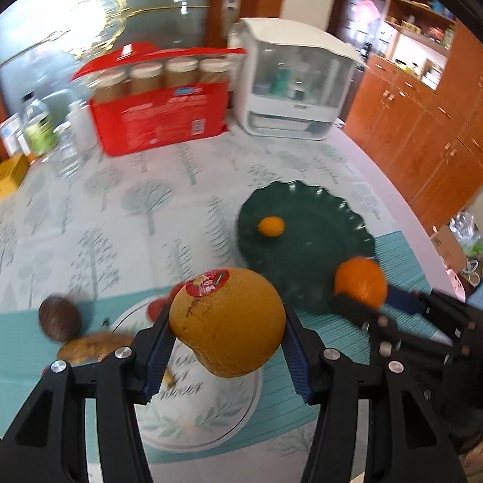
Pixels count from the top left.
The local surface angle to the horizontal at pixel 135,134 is 83°.
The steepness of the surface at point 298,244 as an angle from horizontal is 2°.
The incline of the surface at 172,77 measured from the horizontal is 78°.
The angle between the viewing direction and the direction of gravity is 34°.
